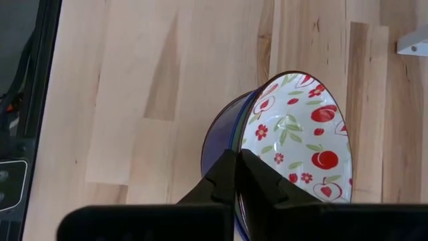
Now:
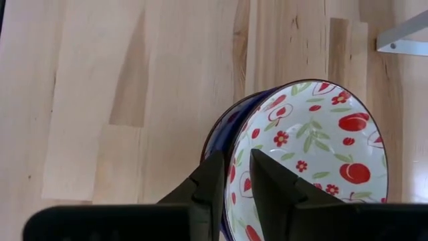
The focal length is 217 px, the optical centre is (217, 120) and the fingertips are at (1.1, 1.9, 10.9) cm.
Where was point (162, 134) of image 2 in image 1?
[191, 127]
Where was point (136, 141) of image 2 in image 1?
[167, 133]
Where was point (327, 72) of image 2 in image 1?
[346, 73]
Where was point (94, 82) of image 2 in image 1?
[132, 80]
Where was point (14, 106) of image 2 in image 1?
[65, 100]
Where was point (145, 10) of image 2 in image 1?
[178, 15]
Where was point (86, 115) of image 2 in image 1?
[124, 109]
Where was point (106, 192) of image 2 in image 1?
[140, 179]
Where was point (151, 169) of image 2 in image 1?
[180, 160]
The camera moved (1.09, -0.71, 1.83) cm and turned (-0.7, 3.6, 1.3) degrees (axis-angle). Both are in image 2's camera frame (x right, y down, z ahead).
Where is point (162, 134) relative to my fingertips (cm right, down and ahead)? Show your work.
Match in image 1: (191, 127)
Lens distortion: small
With the camera's turn undone = (191, 127) rotated by (0.7, -3.6, -1.3) degrees = (177, 125)
Parallax in x = 177 - 162 = 15 px
Pixels from centre = 177 - 217 = -40 px
Depth = (focal length × move right - pixels from centre × move ahead) / parallax = (217 × 1.09 - (-40) × 1.83) / 15 = (236.53 - (-73.2)) / 15 = 309.73 / 15 = 20.6 cm
Right of the camera = (x - centre x) × depth / focal length = (162 - 217) × 20.6 / 217 = -5.2 cm
Down from the camera = (y - centre y) × depth / focal length = (134 - 120) × 20.6 / 217 = 1.3 cm
Offset = (right, down, depth) - fingertips = (-5.2, 1.3, 20.6) - (1.1, 1.9, 10.9) = (-6.3, -0.6, 9.7) cm
Between the fingers? no
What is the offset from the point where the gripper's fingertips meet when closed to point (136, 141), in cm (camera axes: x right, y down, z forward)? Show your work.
Match in image 1: (167, 133)
Lens distortion: small
With the camera's turn undone = (167, 133) rotated by (0.7, -3.6, -1.3) degrees = (153, 132)
Parallax in x = 153 - 136 = 17 px
Pixels from centre = 153 - 217 = -64 px
Depth = (focal length × move right - pixels from centre × move ahead) / parallax = (217 × 1.09 - (-64) × 1.83) / 17 = (236.53 - (-117.12)) / 17 = 353.65 / 17 = 20.8 cm
Right of the camera = (x - centre x) × depth / focal length = (136 - 217) × 20.8 / 217 = -7.8 cm
Down from the camera = (y - centre y) × depth / focal length = (141 - 120) × 20.8 / 217 = 2.0 cm
Offset = (right, down, depth) - fingertips = (-7.8, 2.0, 20.8) - (1.1, 1.9, 10.9) = (-8.9, 0.1, 9.9) cm
Between the fingers? no
